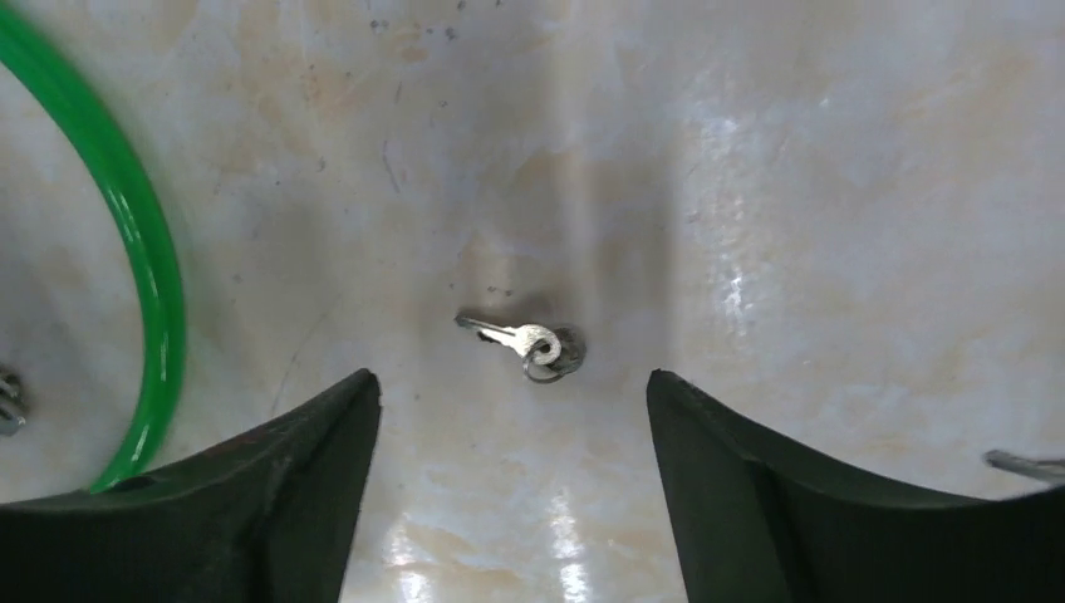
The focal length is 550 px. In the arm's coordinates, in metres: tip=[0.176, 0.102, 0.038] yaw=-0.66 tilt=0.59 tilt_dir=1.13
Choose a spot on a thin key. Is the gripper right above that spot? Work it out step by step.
Thin key: at (523, 338)
Spot straight below the gripper: (531, 346)
Offset right in the picture ≈ -0.003 m
Offset up in the picture ≈ 0.003 m
Picture right, in the arm's axes = (cos(yaw), sin(yaw)) = (cos(-0.66), sin(-0.66)) = (0.790, -0.613)
Picture up, in the arm's axes = (-sin(yaw), cos(yaw)) = (0.613, 0.790)
Move = offset right × picture right + offset up × picture up = -0.003 × (0.790, -0.613) + 0.003 × (0.613, 0.790) = (-0.001, 0.004) m
New position = tip + move = (0.176, 0.102) + (-0.001, 0.004) = (0.175, 0.106) m
Distance to move = √((-0.001)² + 0.004²) = 0.004 m
Lined up (within 0.02 m)? 0.004 < 0.02, so yes
